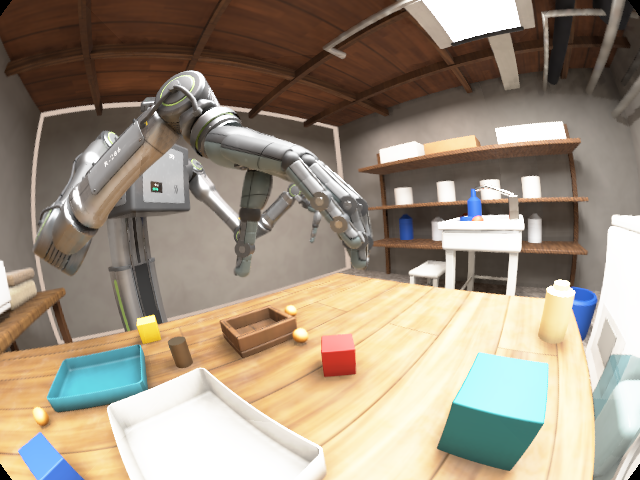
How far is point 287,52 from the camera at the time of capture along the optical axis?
177.5 cm

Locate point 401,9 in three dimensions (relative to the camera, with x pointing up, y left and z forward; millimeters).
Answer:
(1700, -601, 1061)

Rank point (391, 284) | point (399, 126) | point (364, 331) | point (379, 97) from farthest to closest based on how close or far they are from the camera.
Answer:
point (399, 126) > point (379, 97) > point (391, 284) > point (364, 331)

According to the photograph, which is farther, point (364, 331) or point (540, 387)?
point (364, 331)

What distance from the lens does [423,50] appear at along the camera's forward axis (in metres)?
1.703

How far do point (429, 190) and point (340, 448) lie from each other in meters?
3.360

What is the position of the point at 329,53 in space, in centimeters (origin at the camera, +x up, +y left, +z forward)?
(170.5, -8.7, 167.9)

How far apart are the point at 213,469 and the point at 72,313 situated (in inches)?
123.95

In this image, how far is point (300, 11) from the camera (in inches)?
47.96

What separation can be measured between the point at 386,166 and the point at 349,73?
4.153 feet

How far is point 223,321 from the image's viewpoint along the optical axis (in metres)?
0.447

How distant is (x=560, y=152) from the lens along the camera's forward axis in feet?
4.863

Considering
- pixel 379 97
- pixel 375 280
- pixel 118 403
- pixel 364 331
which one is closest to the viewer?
pixel 118 403

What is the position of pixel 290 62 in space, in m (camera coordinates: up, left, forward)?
(1.853, 0.308, 1.958)

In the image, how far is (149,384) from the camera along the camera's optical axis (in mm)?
270

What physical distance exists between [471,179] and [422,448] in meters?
3.177

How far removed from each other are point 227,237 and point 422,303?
9.296ft

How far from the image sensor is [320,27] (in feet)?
4.726

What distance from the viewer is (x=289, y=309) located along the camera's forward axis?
0.555 metres

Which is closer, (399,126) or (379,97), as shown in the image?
(379,97)

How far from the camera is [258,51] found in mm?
1687

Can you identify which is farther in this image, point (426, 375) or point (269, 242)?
point (269, 242)

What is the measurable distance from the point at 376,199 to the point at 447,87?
83.29 inches
